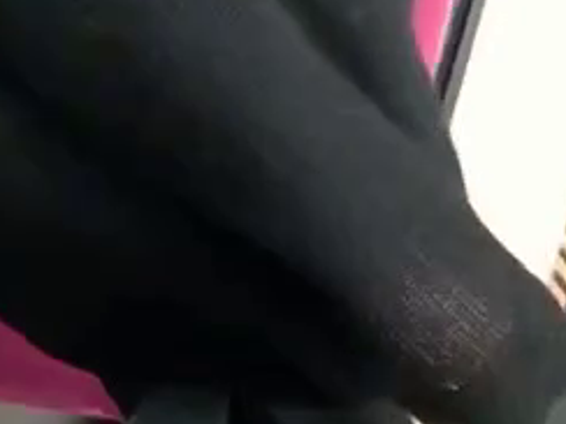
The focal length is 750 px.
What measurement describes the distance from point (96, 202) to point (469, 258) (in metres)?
0.043

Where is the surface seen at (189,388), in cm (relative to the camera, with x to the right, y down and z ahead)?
(-1.1, 2.0, 8.6)

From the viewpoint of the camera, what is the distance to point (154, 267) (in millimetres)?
87

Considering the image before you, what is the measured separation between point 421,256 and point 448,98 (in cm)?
18.6

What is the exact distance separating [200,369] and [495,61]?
0.219 meters

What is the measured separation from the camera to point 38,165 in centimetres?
8.2

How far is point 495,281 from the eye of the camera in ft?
0.298

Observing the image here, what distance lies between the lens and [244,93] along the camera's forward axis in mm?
81

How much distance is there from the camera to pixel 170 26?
0.078m

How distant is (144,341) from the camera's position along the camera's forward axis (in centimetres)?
9.4

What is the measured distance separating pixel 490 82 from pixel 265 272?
215 millimetres

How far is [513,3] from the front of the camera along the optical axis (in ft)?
0.943

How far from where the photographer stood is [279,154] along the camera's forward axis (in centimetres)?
8.3

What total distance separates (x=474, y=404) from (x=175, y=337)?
36 mm

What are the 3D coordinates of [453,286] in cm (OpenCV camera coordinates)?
(1.9, 0.8, 8.7)

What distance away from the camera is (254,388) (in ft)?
0.294

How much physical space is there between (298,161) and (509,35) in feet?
0.738

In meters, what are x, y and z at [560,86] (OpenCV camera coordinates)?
(0.106, -0.048, 0.314)
